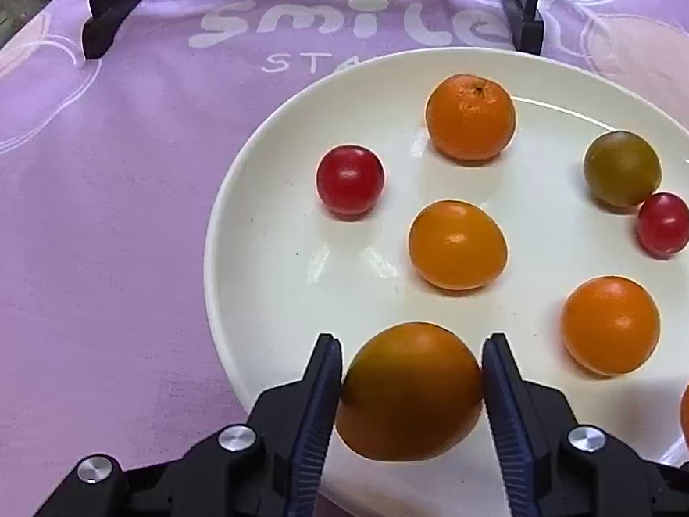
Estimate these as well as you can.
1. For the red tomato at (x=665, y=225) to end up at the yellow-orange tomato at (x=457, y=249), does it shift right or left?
left
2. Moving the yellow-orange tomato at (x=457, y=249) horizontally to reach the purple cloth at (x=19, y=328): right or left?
left
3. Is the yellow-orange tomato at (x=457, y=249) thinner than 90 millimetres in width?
yes
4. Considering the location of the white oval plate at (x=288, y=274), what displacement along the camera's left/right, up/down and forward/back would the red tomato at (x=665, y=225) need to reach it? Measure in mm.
left: 170 millimetres, down: 21 millimetres, back: 8 millimetres
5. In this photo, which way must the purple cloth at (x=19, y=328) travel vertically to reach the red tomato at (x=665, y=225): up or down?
up
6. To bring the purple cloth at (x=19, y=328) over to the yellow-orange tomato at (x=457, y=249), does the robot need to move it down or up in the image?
up
